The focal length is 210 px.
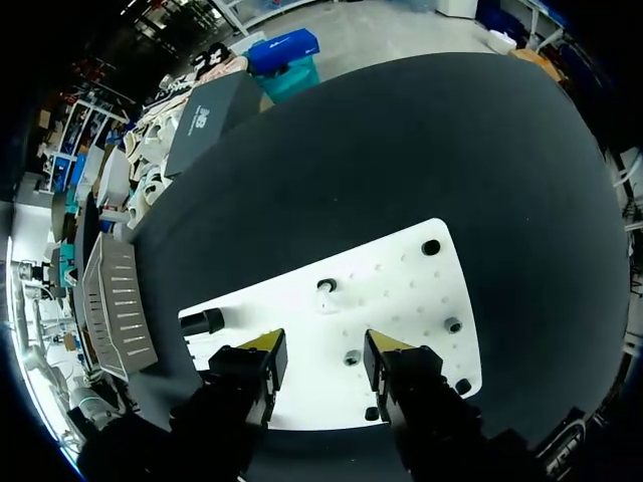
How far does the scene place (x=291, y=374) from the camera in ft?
0.54

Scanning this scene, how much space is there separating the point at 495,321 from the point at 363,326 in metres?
0.12

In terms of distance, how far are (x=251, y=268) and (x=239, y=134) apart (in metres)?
0.16

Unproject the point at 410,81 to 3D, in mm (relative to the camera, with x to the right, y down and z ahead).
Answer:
(89, -180, 156)

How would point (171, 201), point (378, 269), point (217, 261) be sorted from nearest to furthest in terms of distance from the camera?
point (378, 269) → point (217, 261) → point (171, 201)

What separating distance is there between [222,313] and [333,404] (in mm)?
136

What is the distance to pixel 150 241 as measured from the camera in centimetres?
25.0

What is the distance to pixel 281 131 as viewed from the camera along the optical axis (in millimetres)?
190

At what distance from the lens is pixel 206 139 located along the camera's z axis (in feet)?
1.31

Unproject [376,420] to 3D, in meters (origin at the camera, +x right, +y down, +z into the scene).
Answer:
(0.042, 0.141, 0.133)

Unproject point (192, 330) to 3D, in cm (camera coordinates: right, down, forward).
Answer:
(-13.3, 7.8, 17.0)

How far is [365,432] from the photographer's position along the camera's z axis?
150mm

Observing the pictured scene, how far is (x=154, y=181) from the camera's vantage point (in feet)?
1.71

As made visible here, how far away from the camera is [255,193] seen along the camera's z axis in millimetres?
193

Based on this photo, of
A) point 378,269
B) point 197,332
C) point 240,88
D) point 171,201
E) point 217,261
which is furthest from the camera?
point 240,88

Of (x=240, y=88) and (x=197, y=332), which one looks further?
(x=240, y=88)

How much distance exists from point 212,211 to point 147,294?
206 mm

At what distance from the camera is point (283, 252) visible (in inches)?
7.11

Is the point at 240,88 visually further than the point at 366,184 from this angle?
Yes

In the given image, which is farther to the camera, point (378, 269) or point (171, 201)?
point (171, 201)

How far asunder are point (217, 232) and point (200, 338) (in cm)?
12.4

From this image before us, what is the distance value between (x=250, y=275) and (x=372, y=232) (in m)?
0.12

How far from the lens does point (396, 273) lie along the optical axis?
0.483ft
